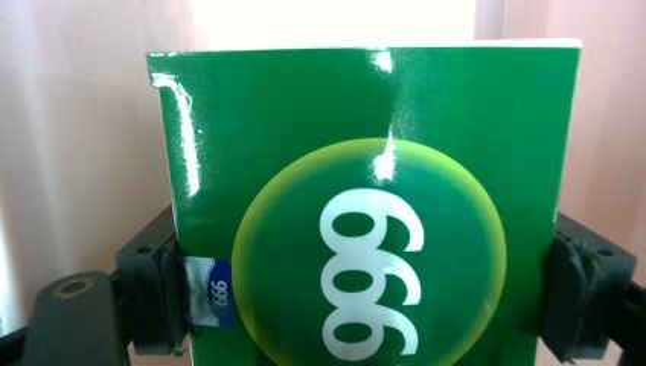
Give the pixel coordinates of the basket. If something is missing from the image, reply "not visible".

not visible

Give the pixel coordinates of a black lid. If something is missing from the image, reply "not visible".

not visible

